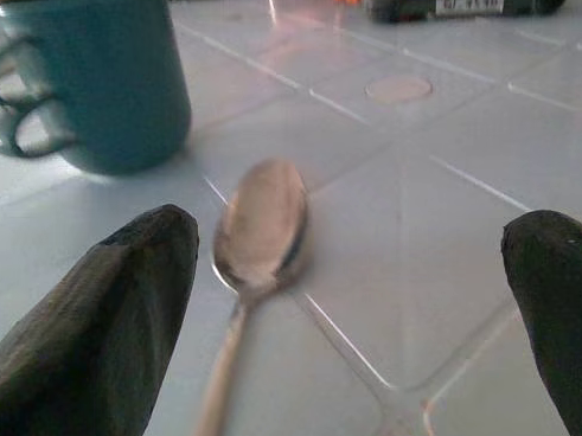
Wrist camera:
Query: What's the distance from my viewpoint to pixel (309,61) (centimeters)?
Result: Approx. 39.4cm.
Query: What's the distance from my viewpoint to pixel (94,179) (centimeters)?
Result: Approx. 26.3cm.
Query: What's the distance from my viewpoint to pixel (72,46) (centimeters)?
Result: Approx. 20.8cm.
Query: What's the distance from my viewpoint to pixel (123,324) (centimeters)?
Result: Approx. 6.8cm.
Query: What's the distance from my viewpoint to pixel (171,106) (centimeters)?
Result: Approx. 24.6cm.
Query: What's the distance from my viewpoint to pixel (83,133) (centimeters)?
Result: Approx. 23.5cm.
